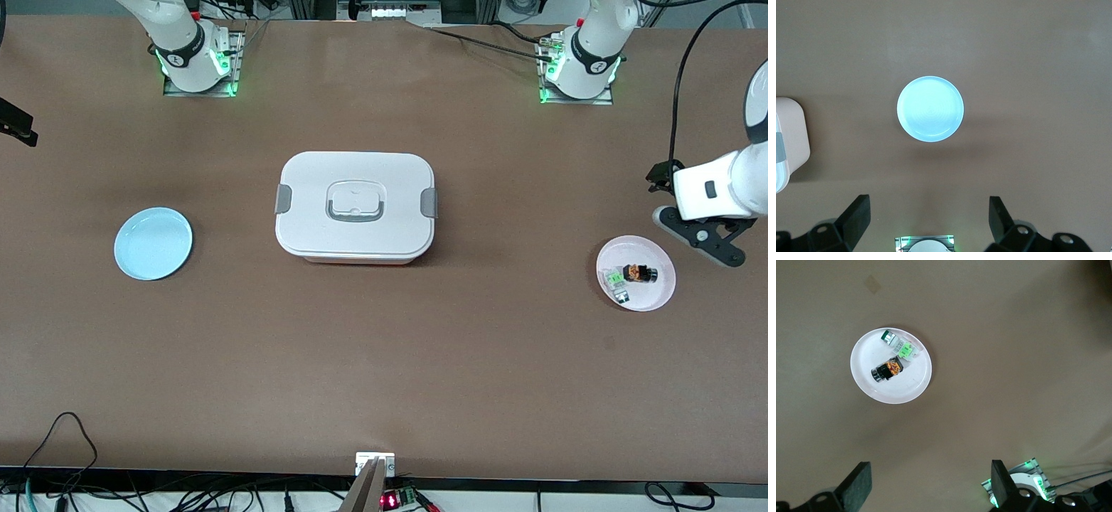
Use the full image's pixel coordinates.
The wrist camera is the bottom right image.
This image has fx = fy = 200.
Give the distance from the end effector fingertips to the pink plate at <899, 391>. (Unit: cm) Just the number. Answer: 36.6
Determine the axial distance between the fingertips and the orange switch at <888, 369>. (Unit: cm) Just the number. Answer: 29.9
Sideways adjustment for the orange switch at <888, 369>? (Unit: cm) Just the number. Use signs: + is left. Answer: 11.9
